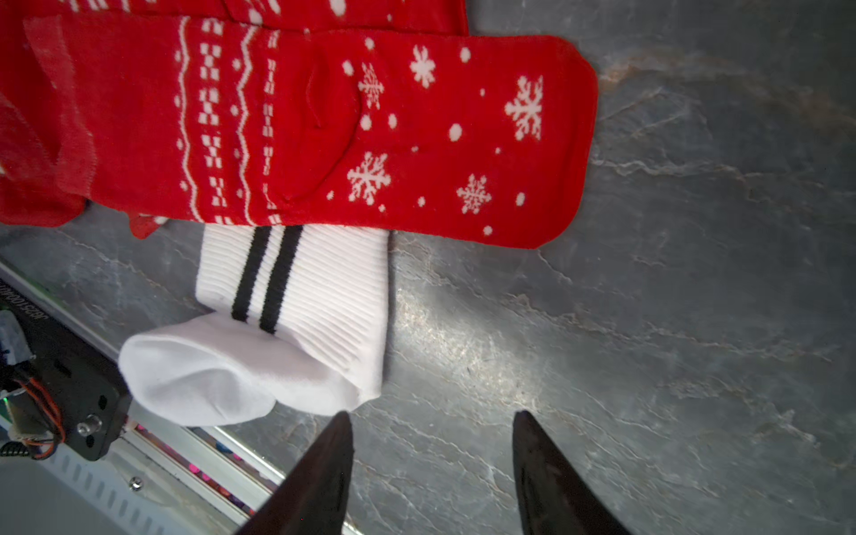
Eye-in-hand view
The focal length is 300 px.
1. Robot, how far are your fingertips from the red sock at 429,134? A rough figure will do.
110mm
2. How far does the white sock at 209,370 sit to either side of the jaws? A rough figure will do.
121mm to the left
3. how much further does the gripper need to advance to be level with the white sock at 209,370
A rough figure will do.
57mm
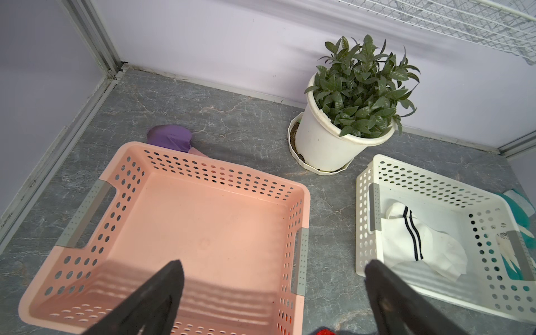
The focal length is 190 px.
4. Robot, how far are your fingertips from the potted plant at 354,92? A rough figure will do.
304mm
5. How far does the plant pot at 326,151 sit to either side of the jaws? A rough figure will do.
107mm to the right
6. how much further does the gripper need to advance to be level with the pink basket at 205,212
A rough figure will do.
204mm
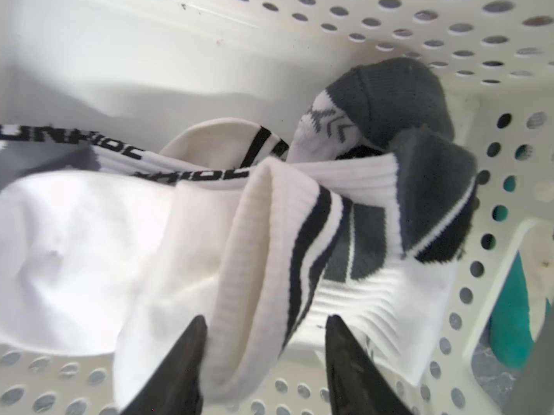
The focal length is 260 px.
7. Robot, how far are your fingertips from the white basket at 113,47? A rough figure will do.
154mm
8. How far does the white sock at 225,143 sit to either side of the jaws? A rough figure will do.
23mm to the left
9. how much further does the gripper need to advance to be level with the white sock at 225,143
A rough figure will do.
80mm
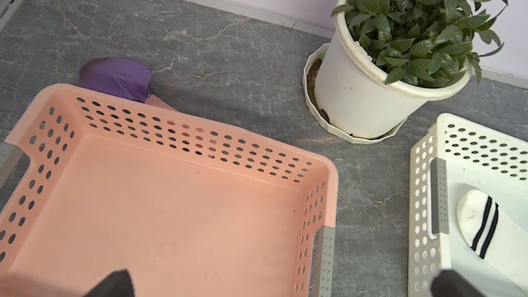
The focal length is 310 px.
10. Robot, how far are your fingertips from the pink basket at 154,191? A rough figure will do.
287mm
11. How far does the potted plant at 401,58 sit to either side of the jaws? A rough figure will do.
127mm to the right
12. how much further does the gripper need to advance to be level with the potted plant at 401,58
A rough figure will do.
239mm
